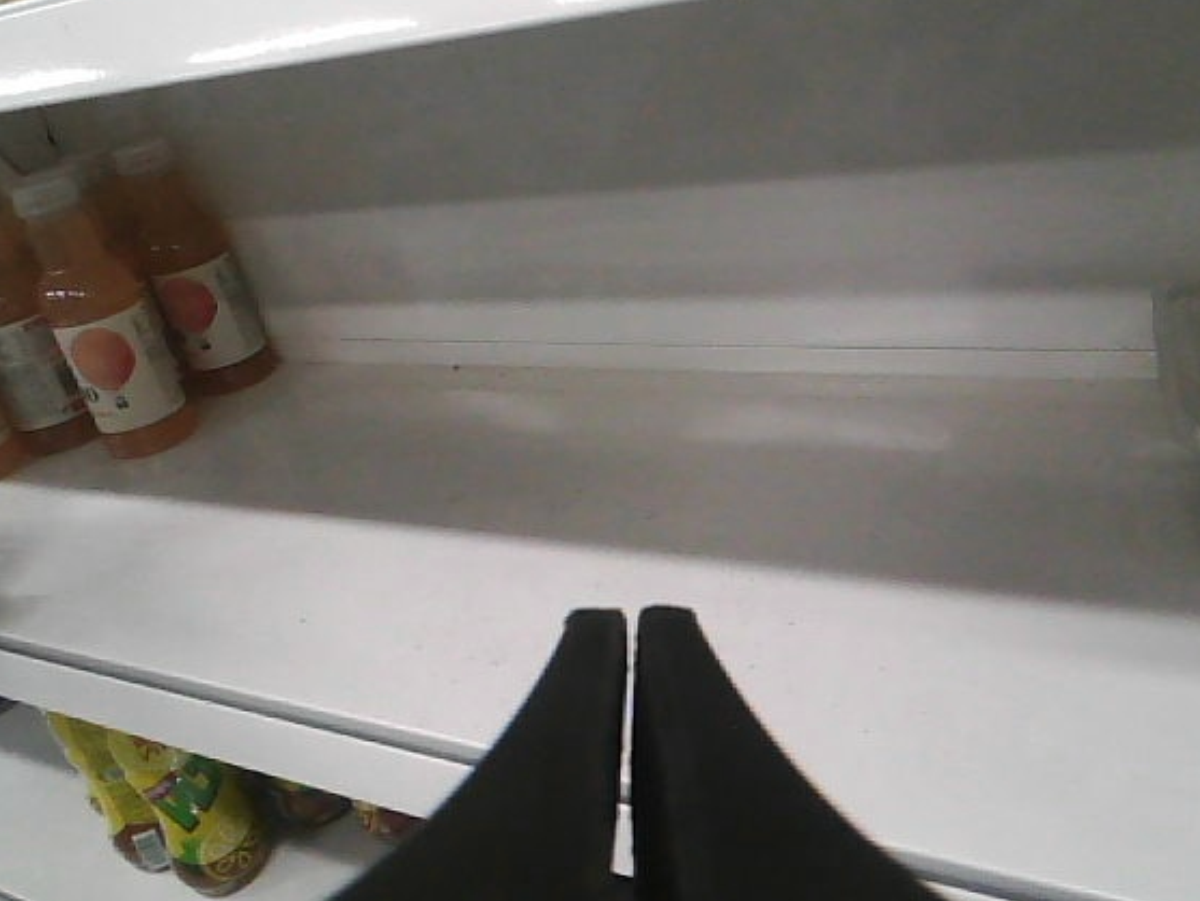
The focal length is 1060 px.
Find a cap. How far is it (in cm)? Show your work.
Pixel: (147, 156)
Opposite edges: (113, 160), (173, 154)
Size in pixels = sqrt((173 - 113)^2 + (160 - 154)^2) = 60 px
True size ≈ 4.4 cm
Depth = focal length * true size / size in pixels = 1060 * 4.4 / 60 = 77.7 cm
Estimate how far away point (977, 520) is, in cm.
49.6
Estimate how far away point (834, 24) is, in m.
0.560
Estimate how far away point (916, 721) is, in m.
0.391
